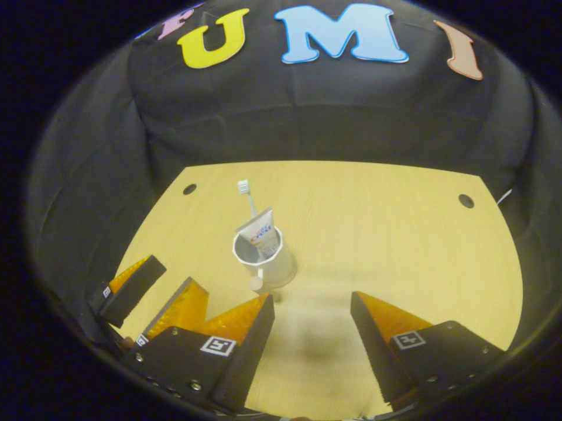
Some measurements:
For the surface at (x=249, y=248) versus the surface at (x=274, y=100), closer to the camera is the surface at (x=249, y=248).
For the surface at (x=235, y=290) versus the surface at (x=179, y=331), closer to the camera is the surface at (x=179, y=331).
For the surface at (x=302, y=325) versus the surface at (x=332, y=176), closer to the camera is the surface at (x=302, y=325).
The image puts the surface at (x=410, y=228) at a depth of 333 millimetres.
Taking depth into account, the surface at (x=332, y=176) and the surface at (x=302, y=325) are 429 millimetres apart.
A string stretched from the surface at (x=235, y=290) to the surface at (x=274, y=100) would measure 602 millimetres.
